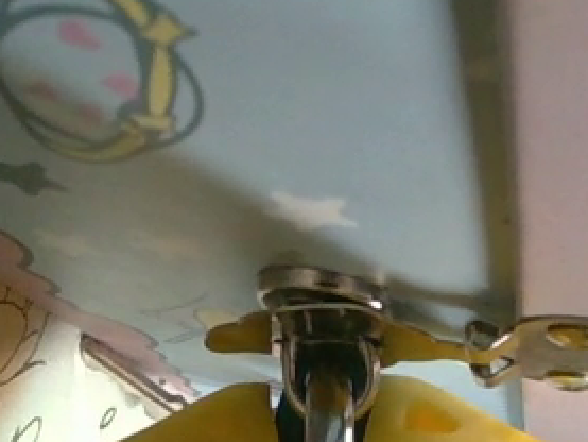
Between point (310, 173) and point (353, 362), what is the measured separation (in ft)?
0.081

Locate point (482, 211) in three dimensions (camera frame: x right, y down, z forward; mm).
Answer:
(14, -1, 62)

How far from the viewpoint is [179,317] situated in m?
0.101

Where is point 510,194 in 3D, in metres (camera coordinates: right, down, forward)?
(0.016, -0.002, 0.059)

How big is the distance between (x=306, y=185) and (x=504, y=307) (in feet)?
0.088

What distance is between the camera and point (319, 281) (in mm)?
77

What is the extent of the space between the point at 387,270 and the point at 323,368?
11 millimetres

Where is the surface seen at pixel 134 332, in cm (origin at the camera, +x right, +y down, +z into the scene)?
(-2.1, 1.4, 11.0)

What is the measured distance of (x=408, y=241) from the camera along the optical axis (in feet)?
0.226

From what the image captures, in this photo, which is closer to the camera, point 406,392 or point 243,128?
point 243,128

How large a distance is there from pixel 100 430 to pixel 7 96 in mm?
78

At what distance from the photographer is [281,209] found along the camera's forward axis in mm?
67

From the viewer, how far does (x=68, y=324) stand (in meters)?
0.114

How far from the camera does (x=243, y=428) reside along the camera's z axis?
84mm

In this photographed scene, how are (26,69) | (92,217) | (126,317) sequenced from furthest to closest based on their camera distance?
1. (126,317)
2. (92,217)
3. (26,69)

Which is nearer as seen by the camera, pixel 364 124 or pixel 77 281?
pixel 364 124

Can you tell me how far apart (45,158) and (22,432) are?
0.054 meters

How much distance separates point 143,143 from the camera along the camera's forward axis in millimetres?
60

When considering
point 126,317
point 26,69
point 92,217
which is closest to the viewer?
point 26,69

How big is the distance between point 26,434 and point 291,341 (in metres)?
0.046

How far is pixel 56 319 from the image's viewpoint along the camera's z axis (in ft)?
0.365

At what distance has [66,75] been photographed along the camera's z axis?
0.053 meters
